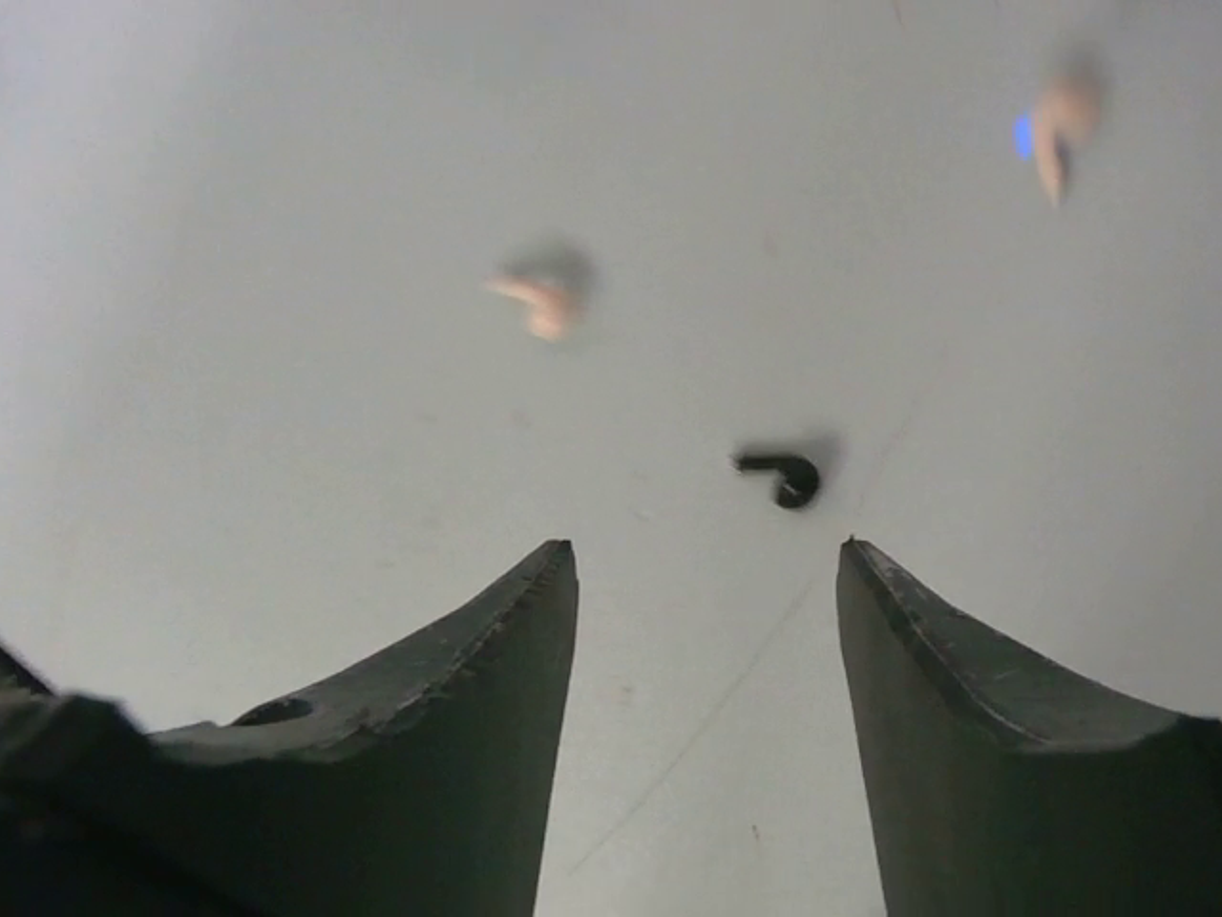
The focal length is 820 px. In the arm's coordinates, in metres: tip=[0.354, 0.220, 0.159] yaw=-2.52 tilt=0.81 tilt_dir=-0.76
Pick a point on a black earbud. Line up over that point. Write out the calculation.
Black earbud: pixel (795, 469)
Where the gripper would land: (784, 478)
Error right in the image ≈ 0.003 m
Error up in the image ≈ 0.003 m
Image right, in the arm's axes = (cos(yaw), sin(yaw)) = (cos(-2.52), sin(-2.52)) = (-0.813, -0.582)
Image up, in the arm's axes = (-sin(yaw), cos(yaw)) = (0.582, -0.813)
Move = error right × image right + error up × image up = 0.003 × (-0.813, -0.582) + 0.003 × (0.582, -0.813) = (-0.001, -0.004) m
New position = tip + move = (0.354, 0.220) + (-0.001, -0.004) = (0.353, 0.216) m
Length of the move = √((-0.001)² + (-0.004)²) = 0.004 m
Already lined up (within 0.02 m)? 0.004 < 0.02, so yes
